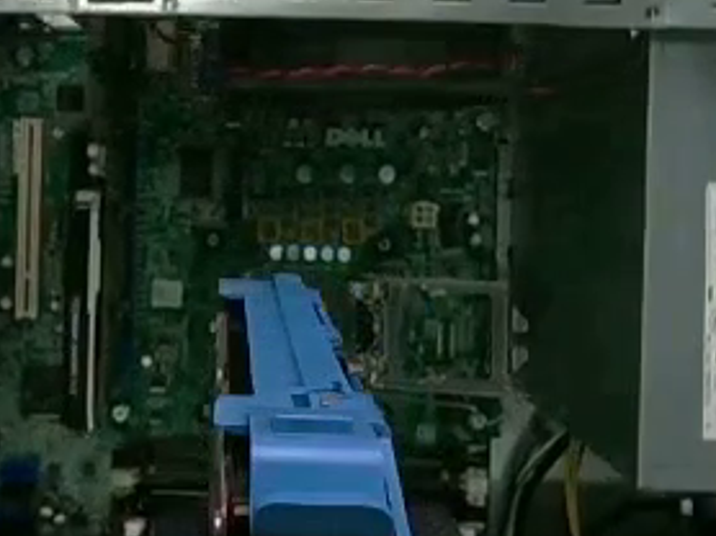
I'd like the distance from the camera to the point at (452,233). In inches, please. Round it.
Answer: About 18 inches from the camera.
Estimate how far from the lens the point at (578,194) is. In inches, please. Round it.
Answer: Its depth is about 15 inches.
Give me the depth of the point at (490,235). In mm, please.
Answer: Around 459 millimetres.
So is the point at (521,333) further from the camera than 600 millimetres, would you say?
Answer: no
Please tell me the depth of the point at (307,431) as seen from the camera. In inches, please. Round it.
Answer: Estimated at 6 inches.
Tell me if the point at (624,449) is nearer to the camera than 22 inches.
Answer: yes
